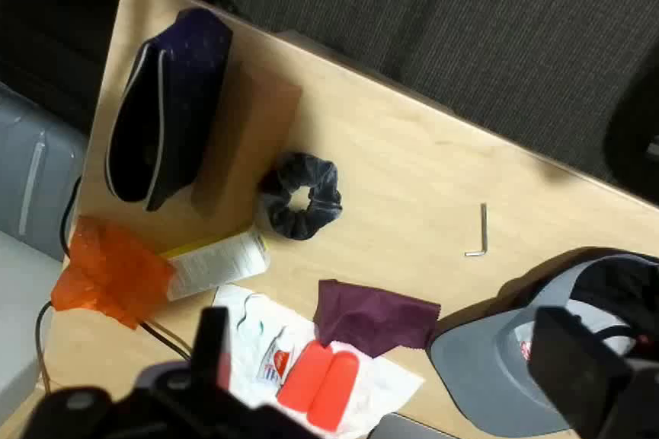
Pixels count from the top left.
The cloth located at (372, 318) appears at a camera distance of 63.4 centimeters.
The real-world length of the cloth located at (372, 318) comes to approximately 13.6 centimeters.
